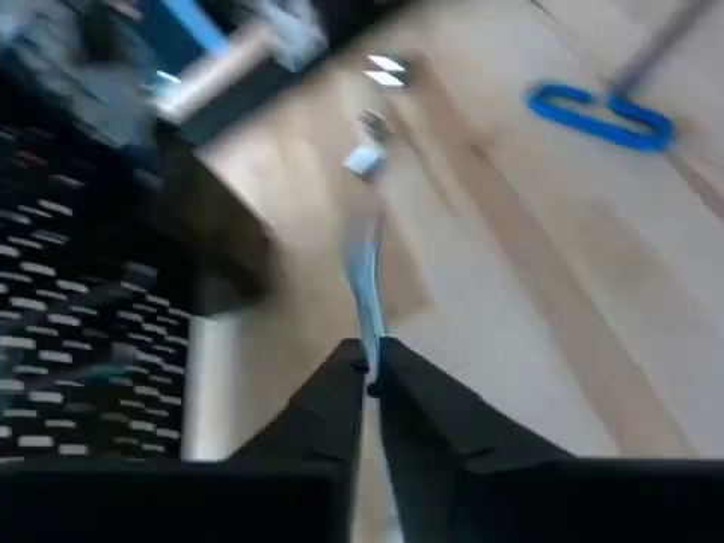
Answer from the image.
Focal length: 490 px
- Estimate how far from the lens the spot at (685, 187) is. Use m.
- 0.299 m.
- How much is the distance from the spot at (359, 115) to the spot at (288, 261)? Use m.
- 0.160 m.
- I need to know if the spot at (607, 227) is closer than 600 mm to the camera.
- Yes.
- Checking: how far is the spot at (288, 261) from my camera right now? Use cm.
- 42.5 cm.
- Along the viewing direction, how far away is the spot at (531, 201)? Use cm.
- 34.3 cm.
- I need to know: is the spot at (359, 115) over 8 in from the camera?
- Yes.
